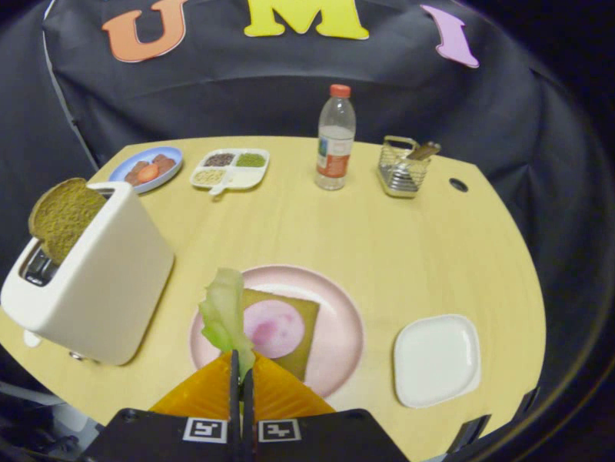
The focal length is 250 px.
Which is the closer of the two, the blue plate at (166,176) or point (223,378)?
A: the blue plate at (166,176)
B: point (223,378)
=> B: point (223,378)
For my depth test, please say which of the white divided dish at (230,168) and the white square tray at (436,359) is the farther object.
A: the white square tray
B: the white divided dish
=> B: the white divided dish
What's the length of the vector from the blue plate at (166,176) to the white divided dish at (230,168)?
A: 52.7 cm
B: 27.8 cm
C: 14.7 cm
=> C: 14.7 cm
